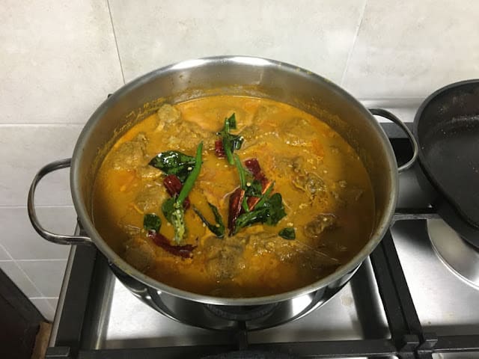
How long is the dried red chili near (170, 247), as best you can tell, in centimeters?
4.3
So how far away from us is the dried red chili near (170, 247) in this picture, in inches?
23.5
